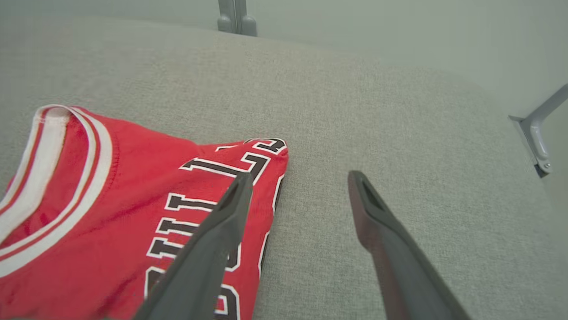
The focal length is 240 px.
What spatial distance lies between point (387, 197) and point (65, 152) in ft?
0.938

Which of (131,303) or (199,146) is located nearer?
(131,303)

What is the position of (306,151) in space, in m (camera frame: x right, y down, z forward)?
(0.023, -0.009, 0.247)

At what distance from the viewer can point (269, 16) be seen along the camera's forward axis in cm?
64.0

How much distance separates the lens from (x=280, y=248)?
0.196 meters

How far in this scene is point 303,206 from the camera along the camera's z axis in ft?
0.707

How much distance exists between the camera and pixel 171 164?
0.200 metres

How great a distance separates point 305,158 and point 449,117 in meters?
0.213

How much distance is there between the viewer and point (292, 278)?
18.6 cm

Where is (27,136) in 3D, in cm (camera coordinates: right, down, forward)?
(-25.7, -2.3, 23.2)

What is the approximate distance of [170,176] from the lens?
19.0 cm

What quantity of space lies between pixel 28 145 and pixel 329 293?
10.67 inches

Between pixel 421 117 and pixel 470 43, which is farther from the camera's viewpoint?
pixel 470 43

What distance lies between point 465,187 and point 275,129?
0.690 feet

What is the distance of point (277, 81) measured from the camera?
0.307m

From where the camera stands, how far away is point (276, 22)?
0.649 metres

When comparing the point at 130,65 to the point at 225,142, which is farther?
the point at 130,65
